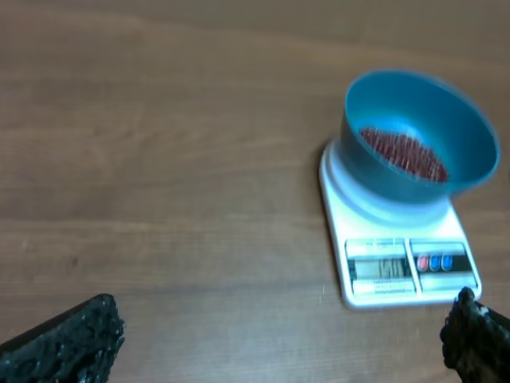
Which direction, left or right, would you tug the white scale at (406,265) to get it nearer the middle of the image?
left
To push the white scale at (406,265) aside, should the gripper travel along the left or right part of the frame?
right
